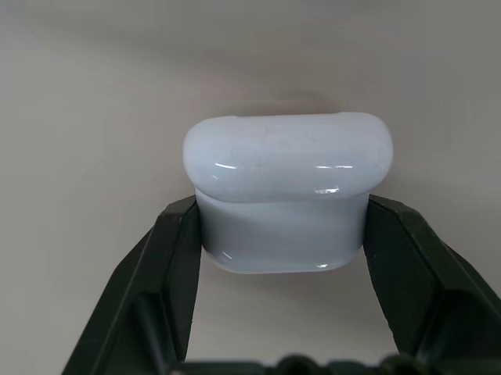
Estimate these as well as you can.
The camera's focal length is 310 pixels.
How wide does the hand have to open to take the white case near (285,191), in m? About 0.046m.
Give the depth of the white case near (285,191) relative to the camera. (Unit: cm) About 7.7cm.
